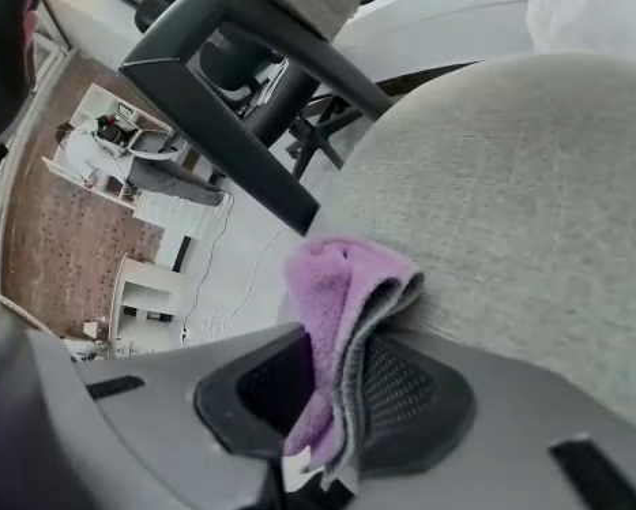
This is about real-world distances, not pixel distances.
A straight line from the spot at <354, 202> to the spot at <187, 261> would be 2.801 metres long.
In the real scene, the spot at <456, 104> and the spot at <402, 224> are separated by 0.107 metres, point to point.
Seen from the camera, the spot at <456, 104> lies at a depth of 0.109 metres.
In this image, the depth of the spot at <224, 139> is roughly 0.133 metres.
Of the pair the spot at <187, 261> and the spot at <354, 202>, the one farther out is the spot at <187, 261>.
